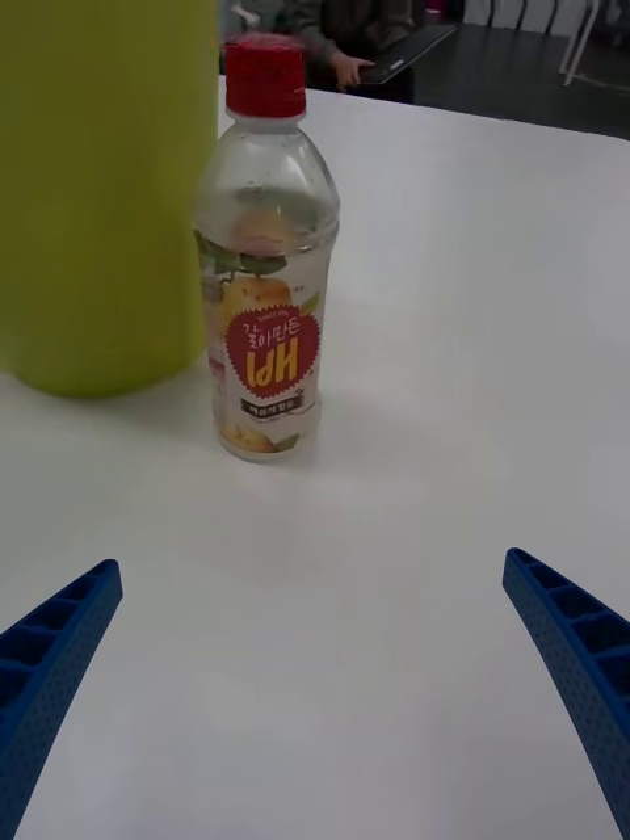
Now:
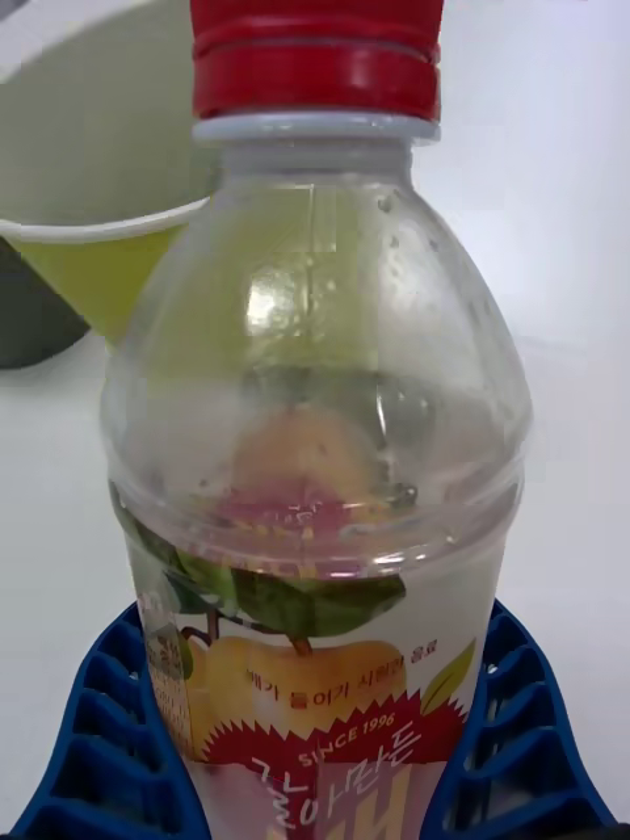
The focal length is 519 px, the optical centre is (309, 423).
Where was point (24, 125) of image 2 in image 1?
out of view
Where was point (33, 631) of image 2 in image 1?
out of view
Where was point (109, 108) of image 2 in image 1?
out of view
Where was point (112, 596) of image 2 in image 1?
out of view
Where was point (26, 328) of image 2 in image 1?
out of view
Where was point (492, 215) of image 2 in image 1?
hidden
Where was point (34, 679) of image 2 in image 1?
out of view
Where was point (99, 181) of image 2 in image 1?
out of view
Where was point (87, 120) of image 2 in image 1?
out of view
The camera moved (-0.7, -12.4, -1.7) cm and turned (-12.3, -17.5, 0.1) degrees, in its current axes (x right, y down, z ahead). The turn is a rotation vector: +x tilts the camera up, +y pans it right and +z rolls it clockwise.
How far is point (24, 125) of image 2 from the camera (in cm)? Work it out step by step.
In image 1: out of view, so can't triangulate
Estimated depth: about 27.3 cm
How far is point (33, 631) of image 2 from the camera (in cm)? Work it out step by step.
In image 1: out of view, so can't triangulate
Estimated depth: about 34.1 cm
